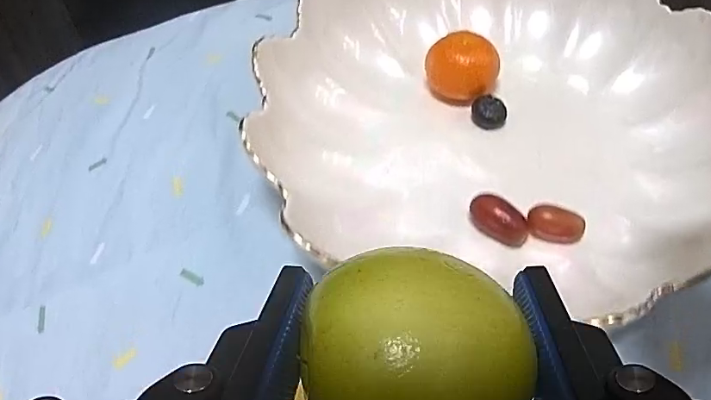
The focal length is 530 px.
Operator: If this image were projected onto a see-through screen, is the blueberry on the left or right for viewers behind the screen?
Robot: left
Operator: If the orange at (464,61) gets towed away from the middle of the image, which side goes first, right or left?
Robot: right
